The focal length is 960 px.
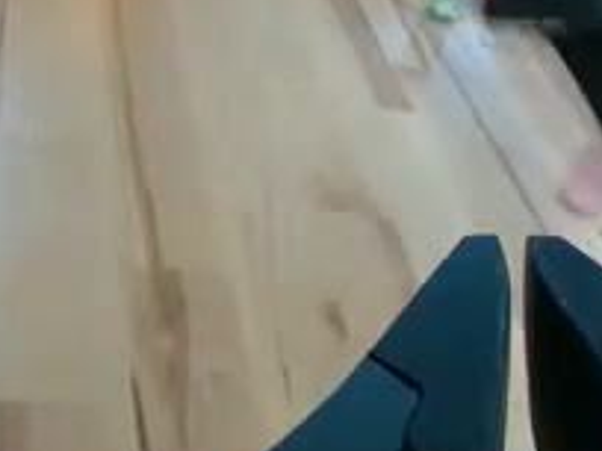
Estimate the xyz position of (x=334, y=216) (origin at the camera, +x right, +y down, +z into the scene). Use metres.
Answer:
(0.017, -0.005, 0.448)

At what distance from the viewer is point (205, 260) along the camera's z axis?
0.397 m

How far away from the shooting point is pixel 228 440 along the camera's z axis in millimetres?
335

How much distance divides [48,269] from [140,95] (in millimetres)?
128

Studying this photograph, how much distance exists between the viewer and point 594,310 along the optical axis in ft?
0.273

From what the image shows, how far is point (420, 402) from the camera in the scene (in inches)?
2.71

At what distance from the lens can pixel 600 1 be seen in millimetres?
341

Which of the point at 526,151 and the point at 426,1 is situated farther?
the point at 426,1

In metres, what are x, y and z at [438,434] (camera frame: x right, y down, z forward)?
(0.009, 0.014, 0.064)

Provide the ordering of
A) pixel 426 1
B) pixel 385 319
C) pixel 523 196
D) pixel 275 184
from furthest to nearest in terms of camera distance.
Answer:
pixel 426 1
pixel 523 196
pixel 275 184
pixel 385 319

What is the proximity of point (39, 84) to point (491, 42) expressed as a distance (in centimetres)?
33.7

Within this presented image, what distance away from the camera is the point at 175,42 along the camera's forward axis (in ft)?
1.695

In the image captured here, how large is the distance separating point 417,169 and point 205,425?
0.214 meters

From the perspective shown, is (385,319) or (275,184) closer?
(385,319)

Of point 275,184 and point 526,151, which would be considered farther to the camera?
point 526,151

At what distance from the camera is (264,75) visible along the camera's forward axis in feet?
1.710

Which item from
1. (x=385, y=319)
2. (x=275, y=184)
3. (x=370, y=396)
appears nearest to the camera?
(x=370, y=396)

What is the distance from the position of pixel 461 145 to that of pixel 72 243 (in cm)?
24.1

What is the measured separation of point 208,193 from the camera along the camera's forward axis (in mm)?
431

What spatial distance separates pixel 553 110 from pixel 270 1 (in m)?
0.196

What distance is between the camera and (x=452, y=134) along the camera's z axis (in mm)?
544

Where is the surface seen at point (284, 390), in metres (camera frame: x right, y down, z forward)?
(-0.004, 0.059, 0.359)

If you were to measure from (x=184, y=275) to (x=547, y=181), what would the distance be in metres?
0.245
